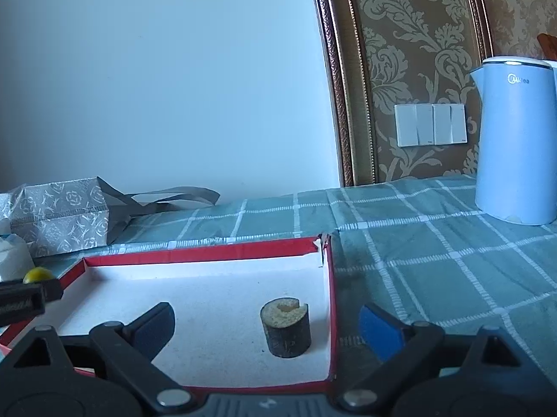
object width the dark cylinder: 3.3 cm
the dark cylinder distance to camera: 21.0 cm
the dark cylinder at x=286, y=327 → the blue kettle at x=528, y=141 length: 39.2 cm
